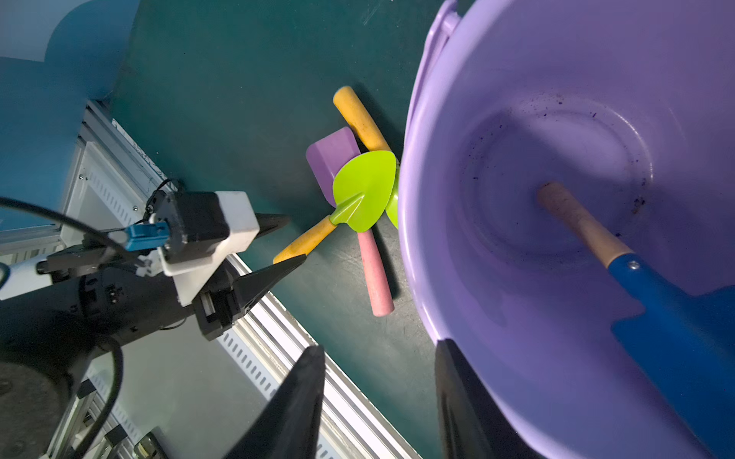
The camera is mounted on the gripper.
Would shoving the pale wooden trowel handle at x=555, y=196 leftward bring it closer to the middle of the picture? -> Yes
In a 180-degree rotated copy of this photo, is the gripper to the right of the pale wooden trowel handle? -> Yes
To move the lilac bucket at x=583, y=93 off the picture by the shortest route, should it be slid right or left? -> Right
